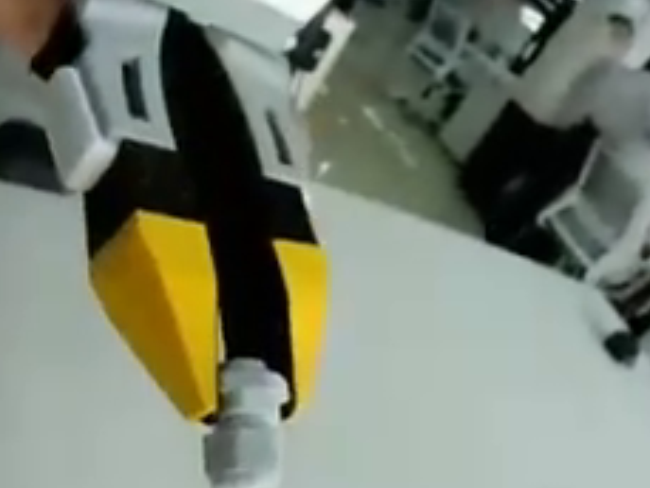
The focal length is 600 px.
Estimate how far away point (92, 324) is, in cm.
38.2
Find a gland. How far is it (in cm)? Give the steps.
Position in the image: (245, 421)
Opposite edges: (210, 424), (281, 432)
Span in pixels = sqrt((281 - 210)^2 + (432 - 424)^2) = 71 px
Real span: about 1.6 cm
Distance from the camera = focal length * real span / span in pixels = 600 * 1.6 / 71 = 13.5 cm
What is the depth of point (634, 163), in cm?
239.3
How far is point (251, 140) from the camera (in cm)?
17.4
